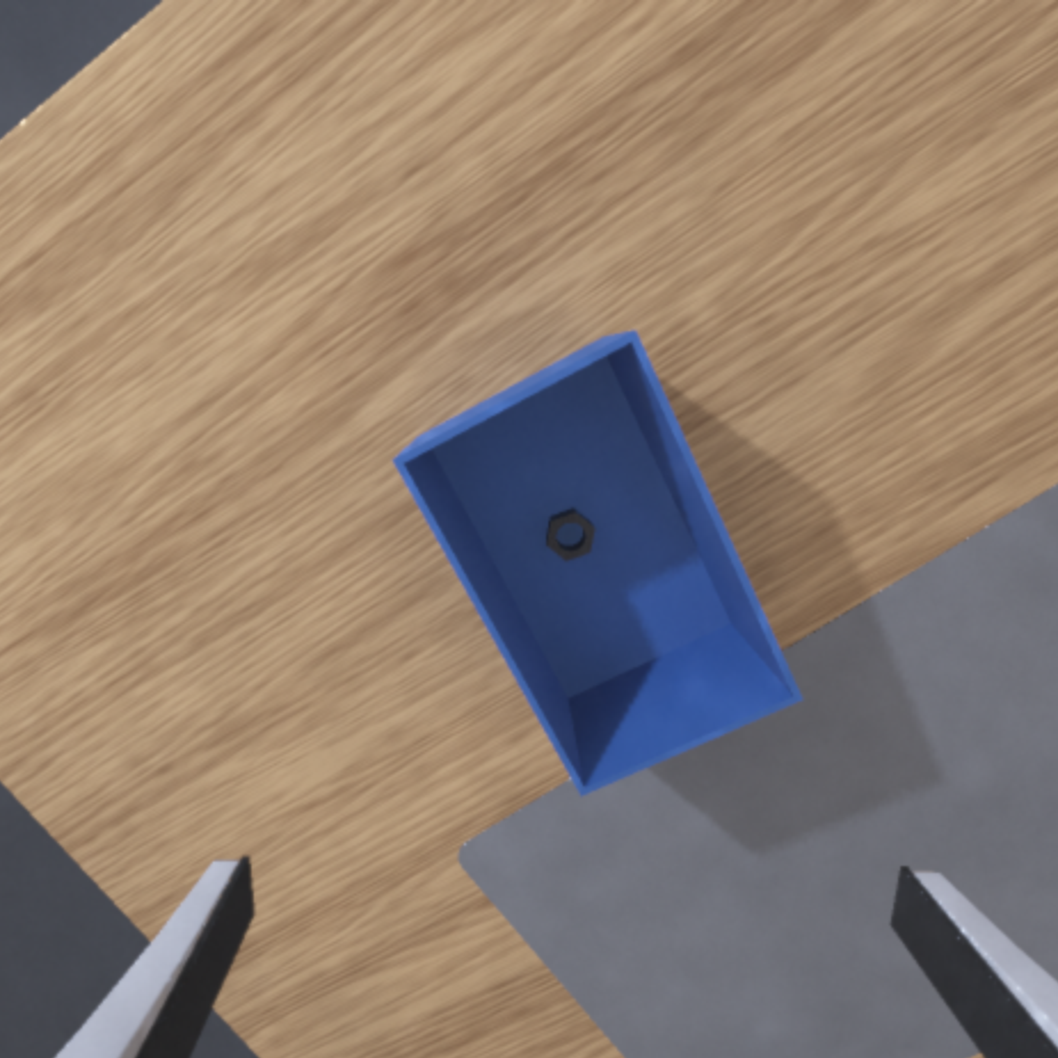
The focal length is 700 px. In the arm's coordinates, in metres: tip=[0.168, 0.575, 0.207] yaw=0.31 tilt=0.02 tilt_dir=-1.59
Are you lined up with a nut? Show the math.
Nut: pixel (576, 547)
Going straight down, the gripper lands at: (528, 540)
Offset right in the image: about 0.018 m
Offset up in the image: about 0.000 m
Image right, in the arm's axes = (cos(yaw), sin(yaw)) = (cos(0.31), sin(0.31)) = (0.952, 0.305)
Image up, in the arm's axes = (-sin(yaw), cos(yaw)) = (-0.305, 0.952)
Move = offset right * image right + offset up * image up = 0.018 * (0.952, 0.305) + 0.000 * (-0.305, 0.952) = (0.017, 0.005) m
Goal = tip + move = (0.168, 0.575) + (0.017, 0.005) = (0.185, 0.580) m
Length of the move = sqrt(0.017^2 + 0.005^2) = 0.018 m
Lined up (within 0.02 m)? 0.018 < 0.02, so yes
